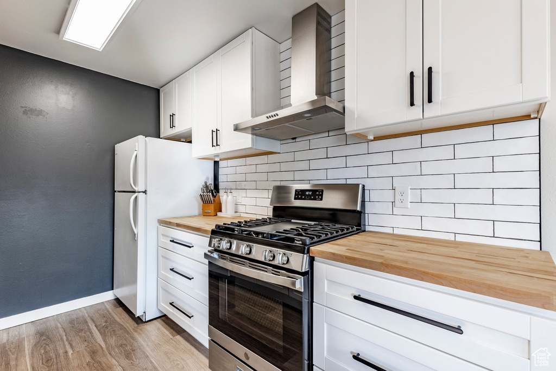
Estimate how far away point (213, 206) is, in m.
2.721
